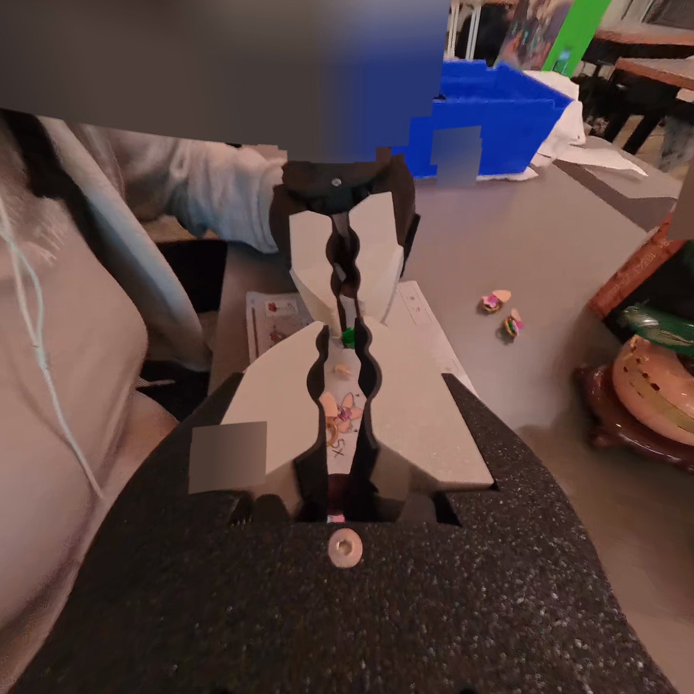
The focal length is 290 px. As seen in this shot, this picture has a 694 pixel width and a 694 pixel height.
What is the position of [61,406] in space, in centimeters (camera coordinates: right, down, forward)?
(-15.1, 3.2, 15.3)

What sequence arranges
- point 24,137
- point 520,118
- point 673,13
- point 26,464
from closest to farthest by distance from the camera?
point 26,464 → point 24,137 → point 520,118 → point 673,13

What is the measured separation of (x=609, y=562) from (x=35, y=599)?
32.9 centimetres

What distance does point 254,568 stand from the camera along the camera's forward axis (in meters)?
0.047

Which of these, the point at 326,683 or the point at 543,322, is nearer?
the point at 326,683

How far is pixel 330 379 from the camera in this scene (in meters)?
0.238

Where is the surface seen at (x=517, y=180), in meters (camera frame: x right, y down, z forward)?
(0.285, -0.278, 0.485)

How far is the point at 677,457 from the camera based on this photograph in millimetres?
191

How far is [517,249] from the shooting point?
365 millimetres

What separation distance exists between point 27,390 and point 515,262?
0.431 meters

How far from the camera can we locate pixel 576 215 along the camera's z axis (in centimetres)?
42.3

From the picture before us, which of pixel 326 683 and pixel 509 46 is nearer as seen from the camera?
pixel 326 683

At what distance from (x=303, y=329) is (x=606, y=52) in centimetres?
268.8

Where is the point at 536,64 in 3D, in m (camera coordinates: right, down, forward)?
(0.441, -0.656, 0.677)

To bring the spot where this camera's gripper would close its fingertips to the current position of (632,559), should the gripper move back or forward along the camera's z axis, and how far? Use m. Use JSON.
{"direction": "forward", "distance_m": 0.031}

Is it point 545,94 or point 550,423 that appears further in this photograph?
point 545,94

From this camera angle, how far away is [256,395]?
8.5cm

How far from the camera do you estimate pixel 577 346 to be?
27.4 cm

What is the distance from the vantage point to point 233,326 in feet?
0.881

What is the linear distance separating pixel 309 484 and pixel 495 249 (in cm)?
38.2

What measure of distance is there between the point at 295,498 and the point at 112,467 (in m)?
0.218

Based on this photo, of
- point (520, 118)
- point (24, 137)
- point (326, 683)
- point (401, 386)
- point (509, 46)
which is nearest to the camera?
point (326, 683)

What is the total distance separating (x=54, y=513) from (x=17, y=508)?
17 mm

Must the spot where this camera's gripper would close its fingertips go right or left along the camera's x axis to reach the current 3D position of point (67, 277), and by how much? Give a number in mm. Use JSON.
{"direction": "left", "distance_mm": 173}

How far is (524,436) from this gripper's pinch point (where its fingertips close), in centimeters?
17.2

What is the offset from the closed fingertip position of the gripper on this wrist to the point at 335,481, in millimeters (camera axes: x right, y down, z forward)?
(-6, 97, 44)

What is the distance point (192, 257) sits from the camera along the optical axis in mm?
368
